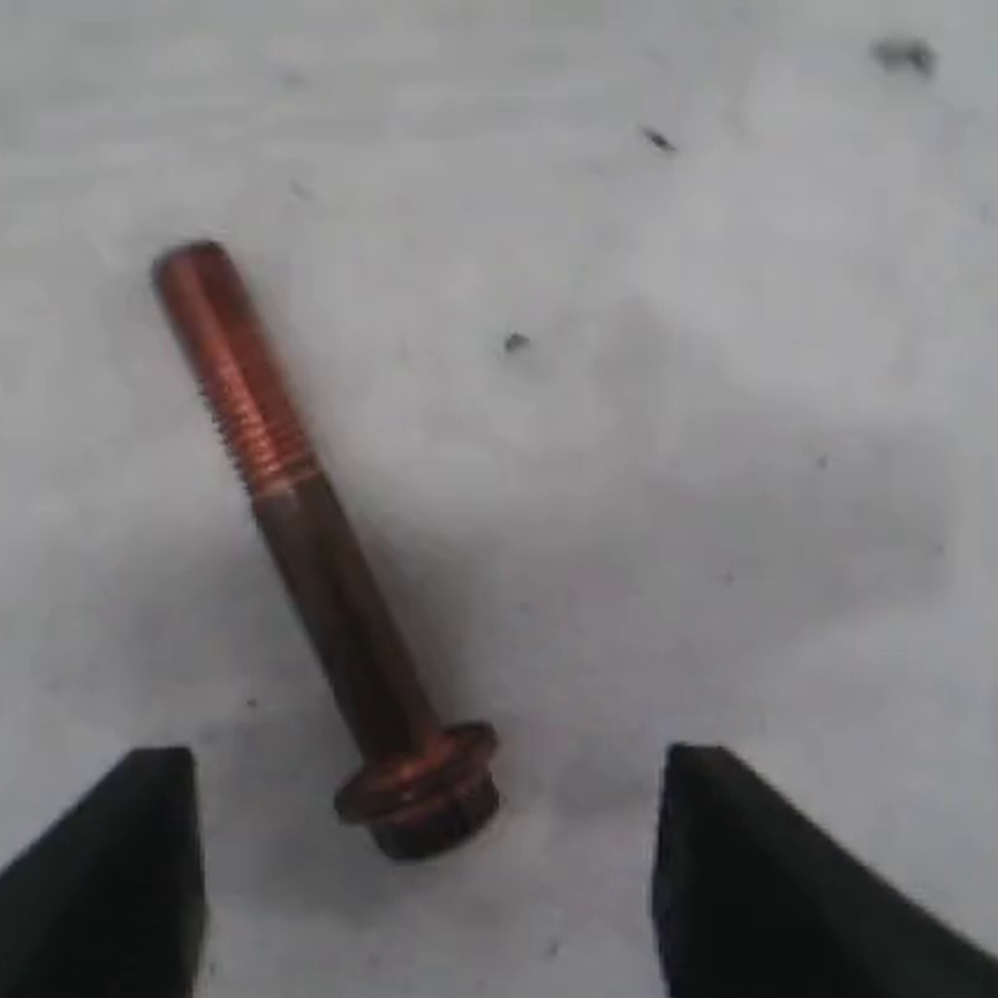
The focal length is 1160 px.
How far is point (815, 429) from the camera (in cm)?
15.2
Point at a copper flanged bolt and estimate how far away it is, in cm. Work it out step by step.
Position in the image: (424, 794)
Edge pixels: (255, 310), (443, 851)
Size in pixels = √((443 - 255)² + (851 - 310)²) = 573 px
Physical size ≈ 6.6 cm
Depth = focal length · physical size / size in pixels = 1160 · 6.6 / 573 = 13.4 cm
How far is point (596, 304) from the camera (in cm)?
14.5
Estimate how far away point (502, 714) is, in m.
0.145
